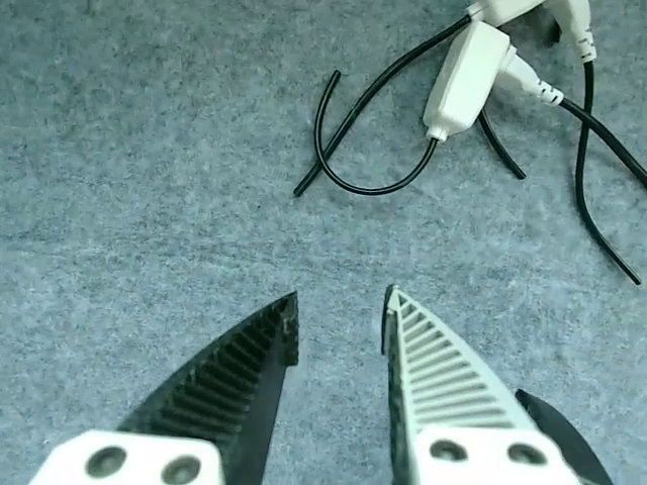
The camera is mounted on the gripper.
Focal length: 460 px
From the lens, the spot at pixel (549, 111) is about 10 inches away.
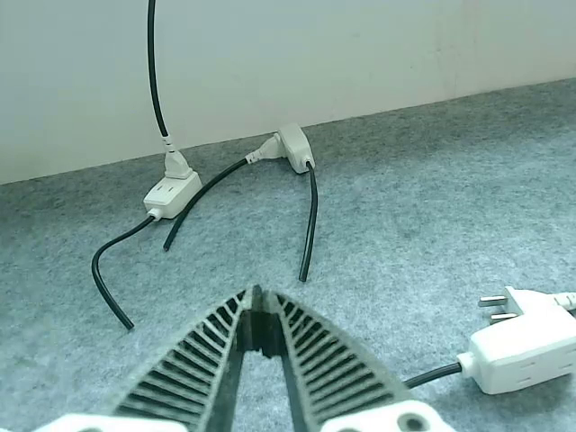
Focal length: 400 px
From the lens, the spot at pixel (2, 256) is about 13 inches away.
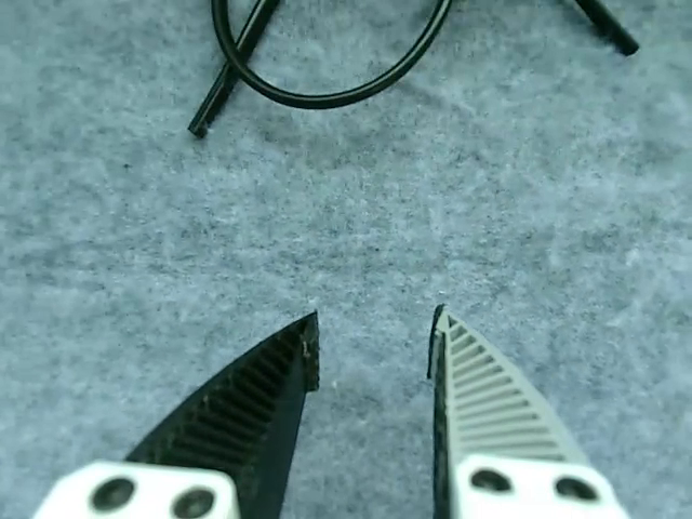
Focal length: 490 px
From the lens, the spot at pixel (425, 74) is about 5 inches away.
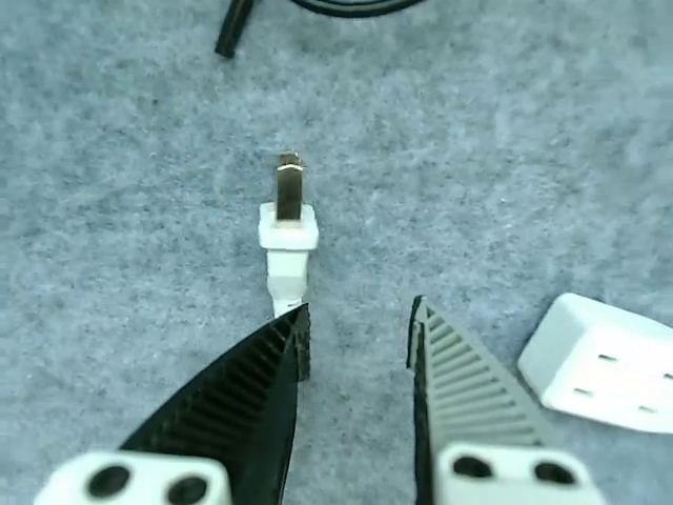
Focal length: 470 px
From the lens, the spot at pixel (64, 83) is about 5 inches away.
